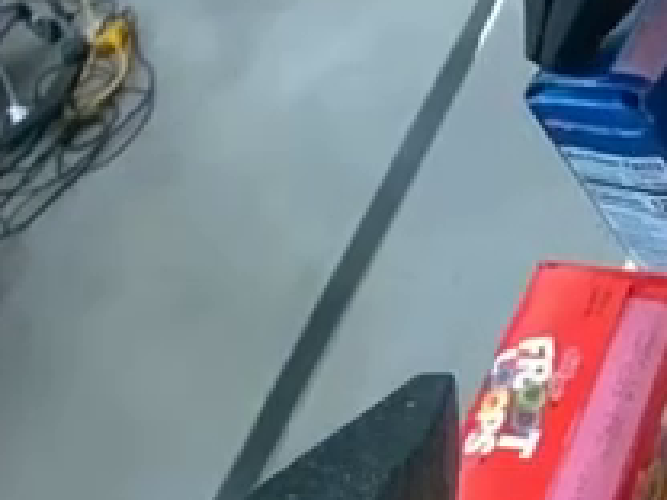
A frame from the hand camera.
Input: Tell me how far into the scene the point at (626, 165) sits, measured from the camera. Use m.
Output: About 0.27 m.
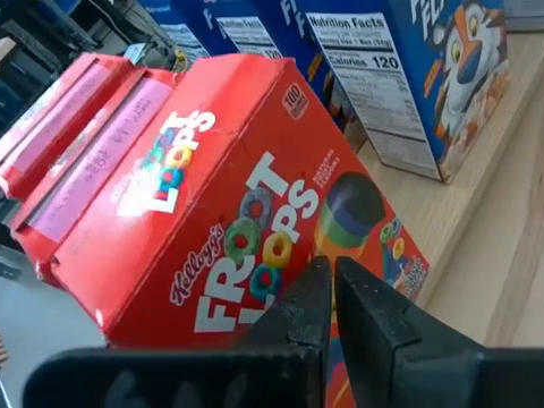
Input: Tell me how far into the scene the point at (62, 257) sits, measured from the camera. Use m.
Output: About 0.09 m.
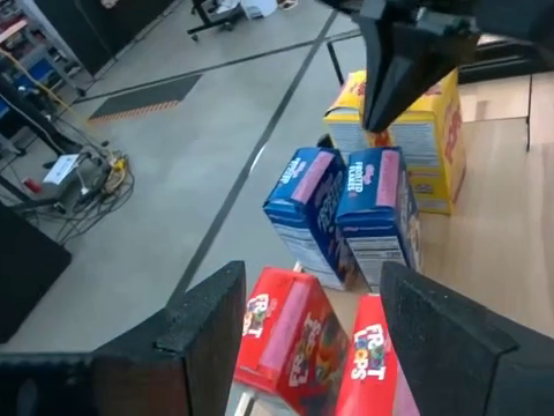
Input: Tell me how far into the scene the point at (68, 67) sits, measured from the camera. Use m.
Output: About 4.75 m.
